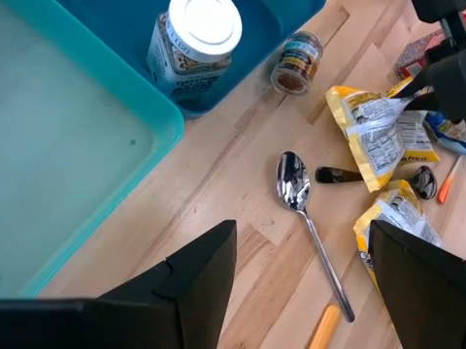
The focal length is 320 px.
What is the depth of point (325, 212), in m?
0.35
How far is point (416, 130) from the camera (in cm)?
36.3
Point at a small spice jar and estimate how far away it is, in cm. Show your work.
Pixel: (295, 69)
Endpoints: (285, 92), (310, 33)
Size in pixels = √((310 - 285)² + (92 - 33)²) = 64 px
True size ≈ 6.2 cm
Depth = focal length × true size / size in pixels = 320 × 6.2 / 64 = 31.0 cm
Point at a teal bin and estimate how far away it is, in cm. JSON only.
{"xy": [73, 125], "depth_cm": 24.5}
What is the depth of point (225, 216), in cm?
29.6
